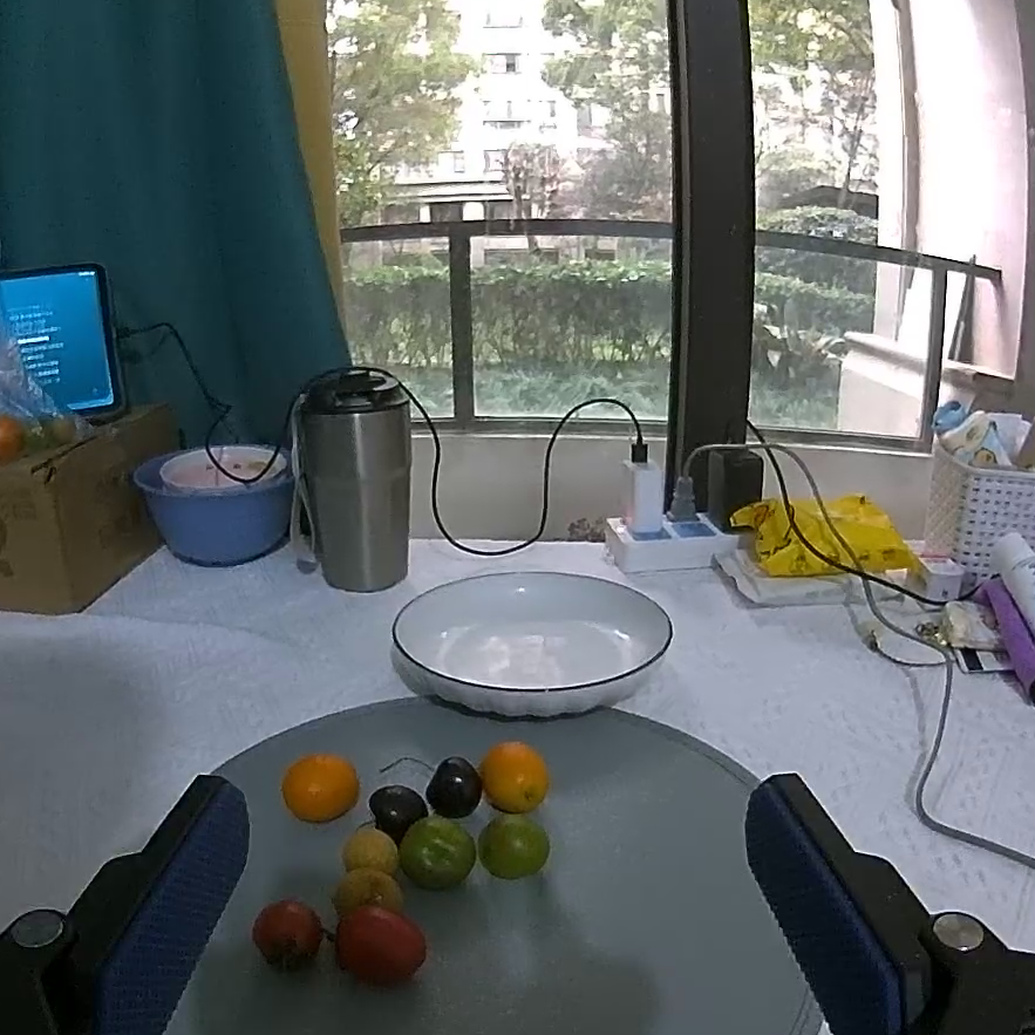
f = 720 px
Q1. With image rows numbered from the top starting at zero, is the row number of the steel tumbler near 358,478 larger than that of the purple pouch near 1030,654?
A) yes
B) no
A1. B

Q2. Poking the steel tumbler near 358,478 so it drifts away from the purple pouch near 1030,654: left or right side, as the camera sees it?
A) left
B) right
A2. B

Q3. If a crop mistakenly cut the part of the cardboard box near 15,523 out of the photo, which half was removed, left or right?
A) left
B) right
A3. A

